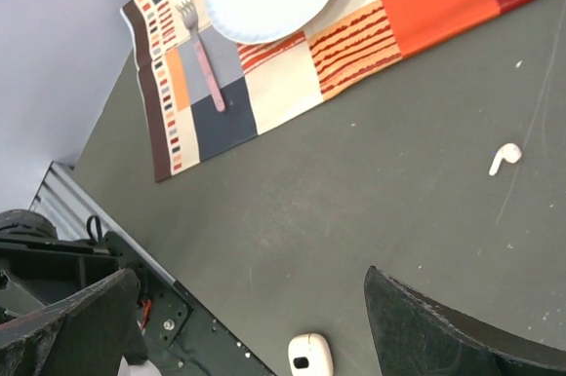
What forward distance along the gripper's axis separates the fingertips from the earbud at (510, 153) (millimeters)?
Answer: Roughly 187 millimeters
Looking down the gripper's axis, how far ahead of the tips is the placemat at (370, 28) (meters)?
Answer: Roughly 0.355 meters
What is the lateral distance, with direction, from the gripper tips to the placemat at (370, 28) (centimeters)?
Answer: Right by 12.6 centimeters
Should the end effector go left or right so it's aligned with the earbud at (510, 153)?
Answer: Right
